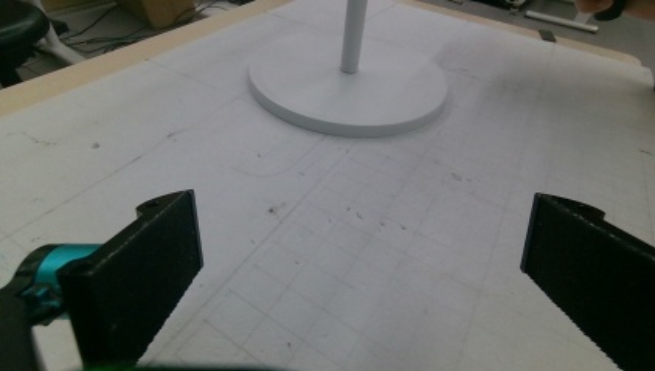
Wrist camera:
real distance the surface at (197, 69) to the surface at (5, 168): 190 mm.
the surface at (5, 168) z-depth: 240 mm.
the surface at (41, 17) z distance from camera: 956 mm.
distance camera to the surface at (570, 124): 338 mm.
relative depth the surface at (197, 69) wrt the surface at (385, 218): 130 mm.
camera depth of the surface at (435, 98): 332 mm.
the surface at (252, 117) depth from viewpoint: 306 mm.
